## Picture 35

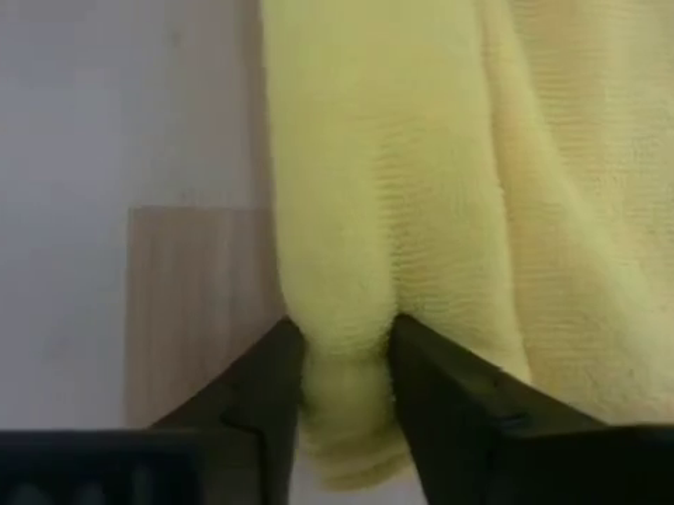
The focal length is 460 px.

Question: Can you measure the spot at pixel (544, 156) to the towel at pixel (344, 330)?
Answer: 60 mm

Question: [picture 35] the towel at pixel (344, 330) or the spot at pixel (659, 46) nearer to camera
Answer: The towel at pixel (344, 330)

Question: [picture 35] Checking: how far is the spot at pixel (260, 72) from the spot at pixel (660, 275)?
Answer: 102 mm

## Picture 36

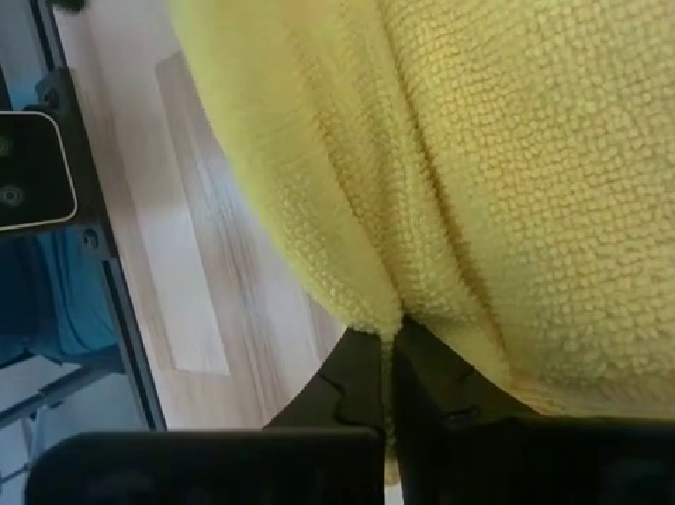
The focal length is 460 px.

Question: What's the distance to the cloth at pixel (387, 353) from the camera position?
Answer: 89 mm

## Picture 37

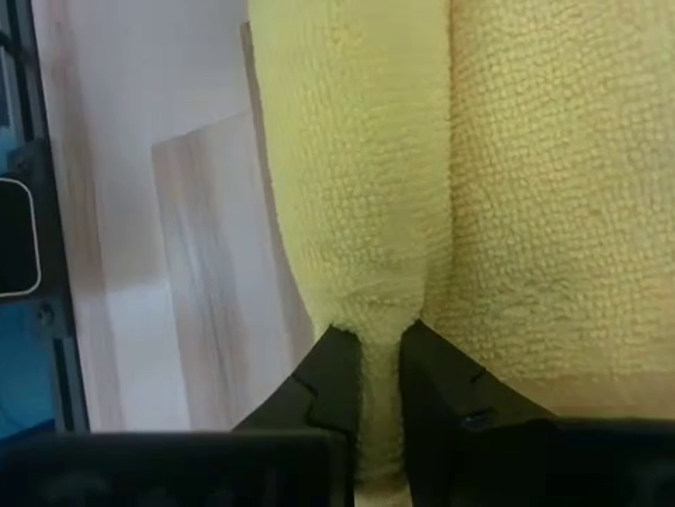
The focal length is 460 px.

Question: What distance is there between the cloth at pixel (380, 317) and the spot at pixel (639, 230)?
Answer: 53 mm

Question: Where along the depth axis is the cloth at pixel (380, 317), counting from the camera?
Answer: 93 mm

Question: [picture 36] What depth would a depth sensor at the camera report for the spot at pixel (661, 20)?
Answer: 70 mm

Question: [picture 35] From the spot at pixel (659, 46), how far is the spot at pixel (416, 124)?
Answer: 63 mm

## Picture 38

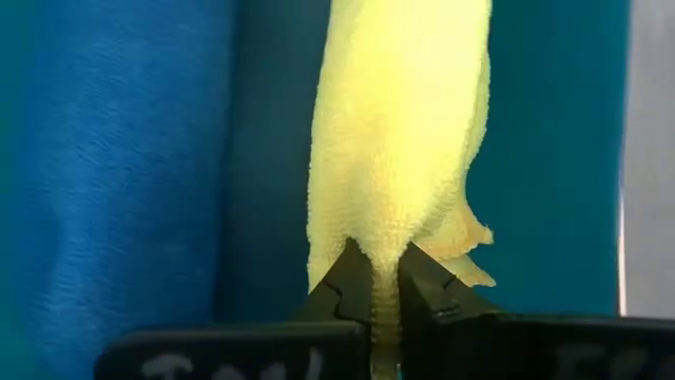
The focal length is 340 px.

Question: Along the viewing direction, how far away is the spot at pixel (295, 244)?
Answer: 128 mm

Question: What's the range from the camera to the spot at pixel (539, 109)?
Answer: 142 mm

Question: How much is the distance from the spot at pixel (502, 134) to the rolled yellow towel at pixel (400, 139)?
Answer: 64 mm

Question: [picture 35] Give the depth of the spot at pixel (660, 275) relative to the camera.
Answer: 110 mm

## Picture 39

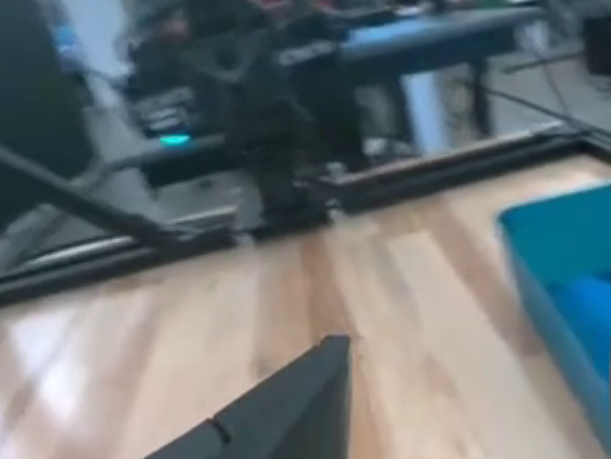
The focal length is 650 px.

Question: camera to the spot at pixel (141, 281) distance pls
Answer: 737 mm

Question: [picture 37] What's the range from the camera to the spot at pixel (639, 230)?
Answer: 90 mm

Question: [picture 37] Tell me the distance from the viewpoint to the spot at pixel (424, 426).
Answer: 81 mm

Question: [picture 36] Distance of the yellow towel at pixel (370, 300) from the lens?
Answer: 100 mm

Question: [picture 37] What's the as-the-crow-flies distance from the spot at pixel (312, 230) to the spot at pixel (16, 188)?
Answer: 131 mm

